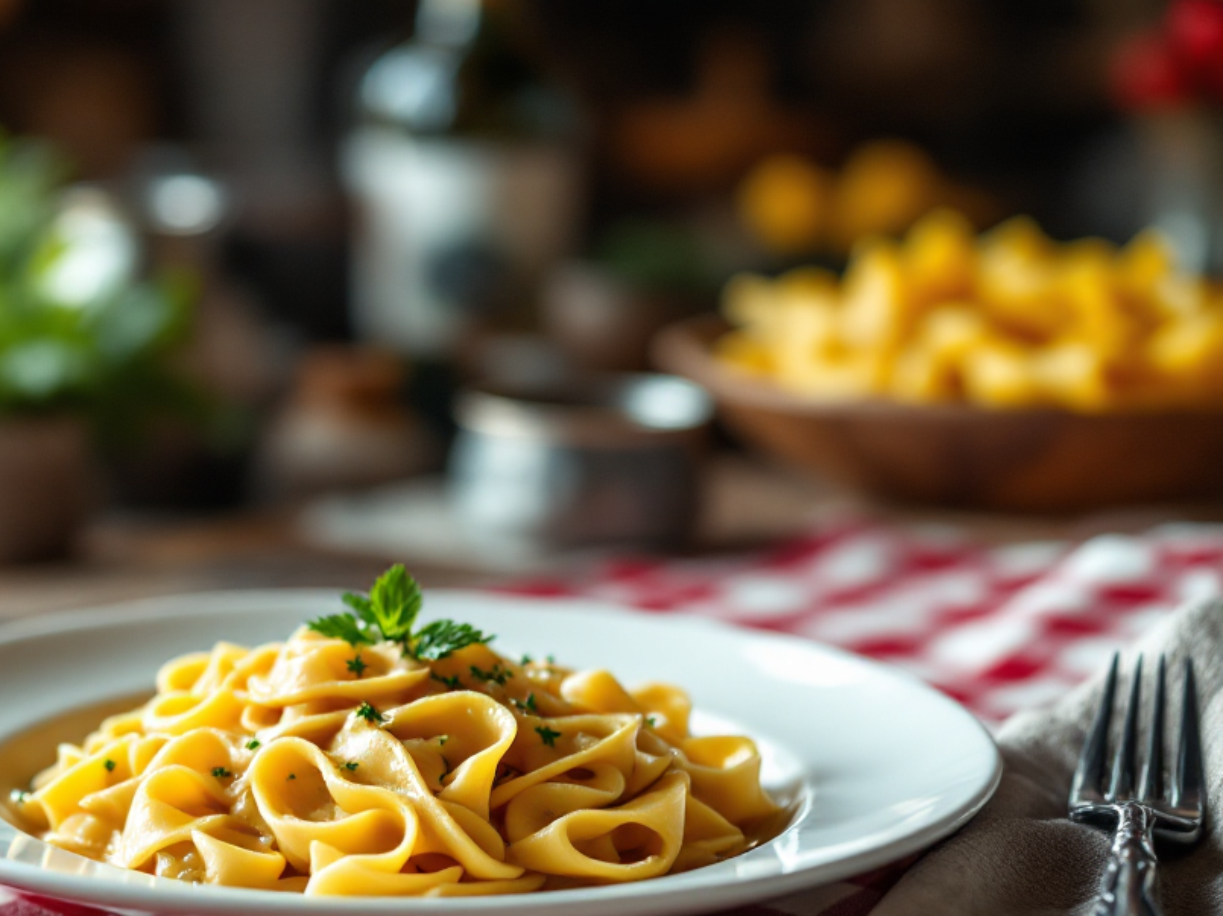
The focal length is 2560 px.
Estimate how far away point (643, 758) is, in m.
0.585
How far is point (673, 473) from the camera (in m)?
0.912
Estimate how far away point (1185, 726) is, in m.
0.593
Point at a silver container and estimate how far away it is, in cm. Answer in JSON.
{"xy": [581, 461], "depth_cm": 90.7}
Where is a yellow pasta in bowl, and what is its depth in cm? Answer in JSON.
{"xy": [400, 767], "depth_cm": 56.7}
